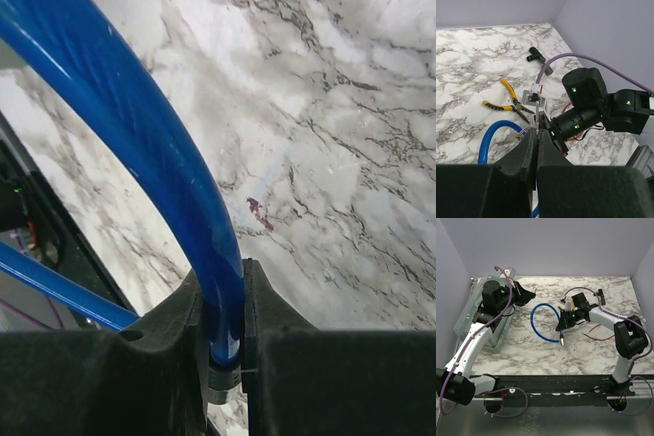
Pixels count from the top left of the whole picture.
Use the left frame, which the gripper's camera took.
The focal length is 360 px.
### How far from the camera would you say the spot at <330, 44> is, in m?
~0.159 metres

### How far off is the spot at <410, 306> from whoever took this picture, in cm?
~16.4 centimetres

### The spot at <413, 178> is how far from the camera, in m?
~0.148 metres

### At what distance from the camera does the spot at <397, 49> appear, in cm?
~14.0 centimetres

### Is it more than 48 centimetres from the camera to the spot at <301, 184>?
no

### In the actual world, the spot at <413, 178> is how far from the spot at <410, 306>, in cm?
~6.3 centimetres

